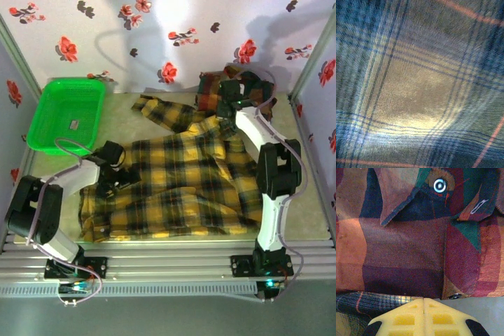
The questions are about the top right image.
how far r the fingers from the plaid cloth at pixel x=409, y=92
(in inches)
Approx. 1.4 inches.
